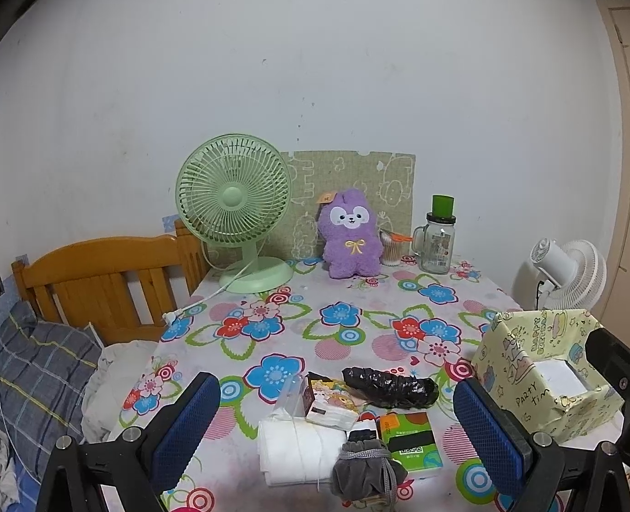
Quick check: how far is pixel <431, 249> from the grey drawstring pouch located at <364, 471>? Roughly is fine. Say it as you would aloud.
fifty-four centimetres
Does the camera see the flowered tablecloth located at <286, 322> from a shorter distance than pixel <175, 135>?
yes
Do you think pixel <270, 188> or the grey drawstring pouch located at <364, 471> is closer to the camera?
the grey drawstring pouch located at <364, 471>
